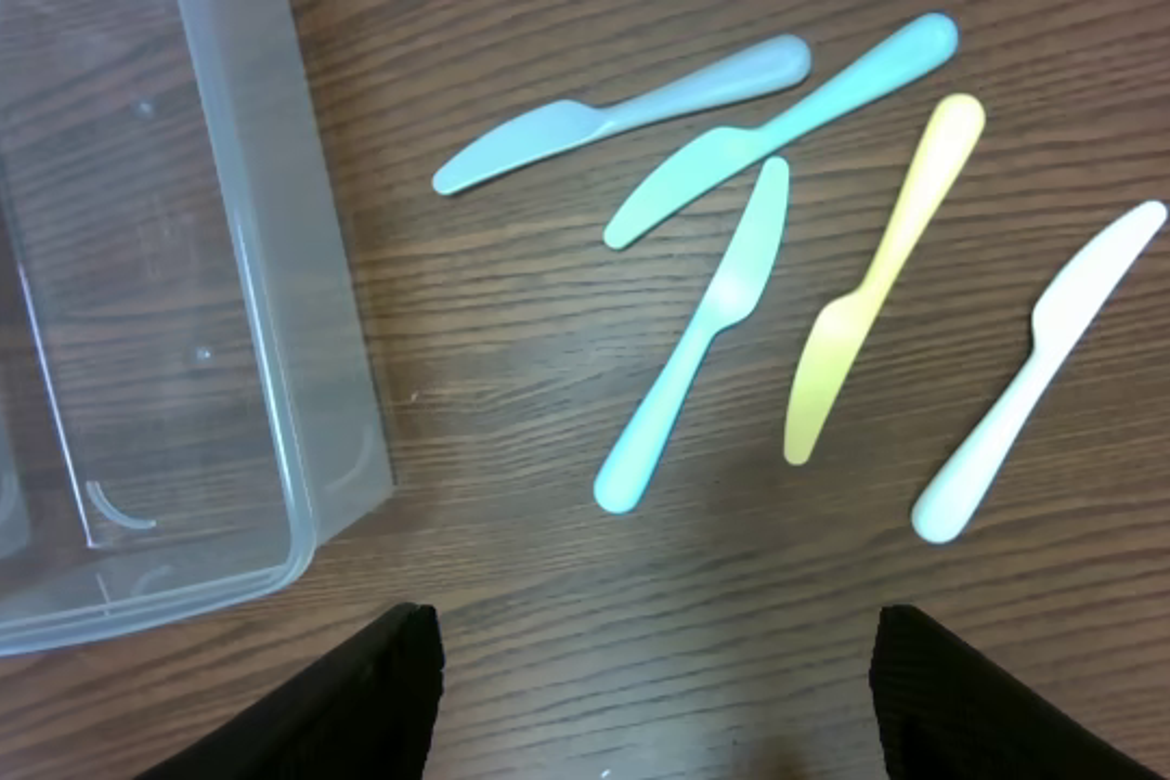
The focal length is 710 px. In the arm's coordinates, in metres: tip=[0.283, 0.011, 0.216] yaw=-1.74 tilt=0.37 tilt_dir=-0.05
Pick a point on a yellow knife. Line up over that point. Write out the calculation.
Yellow knife: at (956, 122)
Spot straight below the gripper: (669, 435)
Offset right in the picture ~ 0.122 m
Offset up in the picture ~ 0.136 m
Picture right, in the arm's axes = (cos(yaw), sin(yaw)) = (cos(-1.74), sin(-1.74)) = (-0.168, -0.986)
Picture up, in the arm's axes = (-sin(yaw), cos(yaw)) = (0.986, -0.168)
Move = offset right * picture right + offset up * picture up = 0.122 * (-0.168, -0.986) + 0.136 * (0.986, -0.168) = (0.114, -0.143) m
New position = tip + move = (0.283, 0.011) + (0.114, -0.143) = (0.397, -0.132) m
Length of the move = sqrt(0.114**2 + (-0.143)**2) = 0.183 m
Lined up to begin with (within 0.02 m)? 0.183 >= 0.02, so no
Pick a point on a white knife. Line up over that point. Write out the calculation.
White knife: at (1080, 289)
Spot straight below the gripper: (669, 435)
Offset right in the picture ~ 0.175 m
Offset up in the picture ~ 0.065 m
Picture right, in the arm's axes = (cos(yaw), sin(yaw)) = (cos(-1.74), sin(-1.74)) = (-0.168, -0.986)
Picture up, in the arm's axes = (-sin(yaw), cos(yaw)) = (0.986, -0.168)
Move = offset right * picture right + offset up * picture up = 0.175 * (-0.168, -0.986) + 0.065 * (0.986, -0.168) = (0.035, -0.183) m
New position = tip + move = (0.283, 0.011) + (0.035, -0.183) = (0.318, -0.172) m
Length of the move = sqrt(0.035**2 + (-0.183)**2) = 0.186 m
Lined up to begin with (within 0.02 m)? 0.186 >= 0.02, so no
